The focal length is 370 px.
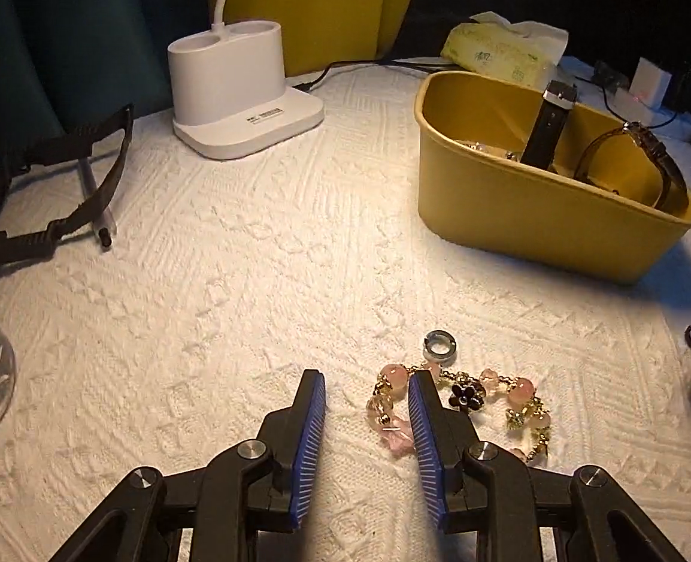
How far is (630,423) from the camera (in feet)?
0.37

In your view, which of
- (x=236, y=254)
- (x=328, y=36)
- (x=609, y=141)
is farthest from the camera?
(x=328, y=36)

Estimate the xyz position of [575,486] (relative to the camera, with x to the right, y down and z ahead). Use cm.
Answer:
(5.0, 4.5, 6.0)

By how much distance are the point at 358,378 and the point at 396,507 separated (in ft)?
0.16

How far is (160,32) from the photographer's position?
0.784 feet

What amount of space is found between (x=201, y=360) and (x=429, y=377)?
0.279ft

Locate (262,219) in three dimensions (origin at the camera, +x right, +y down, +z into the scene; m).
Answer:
(-0.043, -0.032, 0.186)

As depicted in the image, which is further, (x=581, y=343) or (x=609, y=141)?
(x=609, y=141)

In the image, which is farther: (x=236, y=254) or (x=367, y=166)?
(x=367, y=166)

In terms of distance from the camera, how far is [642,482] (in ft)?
0.32

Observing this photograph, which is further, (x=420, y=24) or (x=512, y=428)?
(x=420, y=24)

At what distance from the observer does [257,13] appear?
0.852ft

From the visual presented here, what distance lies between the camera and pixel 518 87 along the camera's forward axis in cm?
19.8

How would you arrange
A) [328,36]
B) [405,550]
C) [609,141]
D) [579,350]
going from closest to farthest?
[405,550] → [579,350] → [609,141] → [328,36]

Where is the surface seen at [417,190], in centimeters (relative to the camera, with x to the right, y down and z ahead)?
(4.1, -5.2, 20.6)

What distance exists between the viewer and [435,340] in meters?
0.14

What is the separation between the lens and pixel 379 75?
1.096 feet

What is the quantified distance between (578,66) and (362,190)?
0.55 m

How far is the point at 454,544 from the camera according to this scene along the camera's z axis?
92 millimetres

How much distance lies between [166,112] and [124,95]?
0.151 ft

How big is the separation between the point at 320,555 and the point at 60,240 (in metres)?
0.21

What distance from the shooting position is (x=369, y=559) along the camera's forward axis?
9.0 centimetres

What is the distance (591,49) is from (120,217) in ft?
2.89
